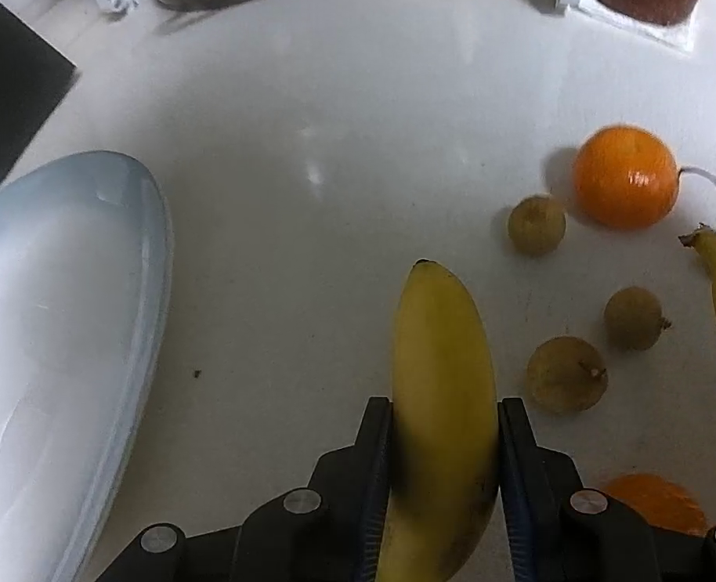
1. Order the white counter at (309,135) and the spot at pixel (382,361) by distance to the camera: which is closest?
spot at pixel (382,361)
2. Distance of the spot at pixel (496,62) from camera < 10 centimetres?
no
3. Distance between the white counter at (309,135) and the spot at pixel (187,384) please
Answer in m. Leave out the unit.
0.136
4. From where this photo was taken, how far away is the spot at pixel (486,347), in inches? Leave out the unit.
4.6
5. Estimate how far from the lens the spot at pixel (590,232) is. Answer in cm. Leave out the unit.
18.8
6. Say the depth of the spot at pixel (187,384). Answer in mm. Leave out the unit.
180
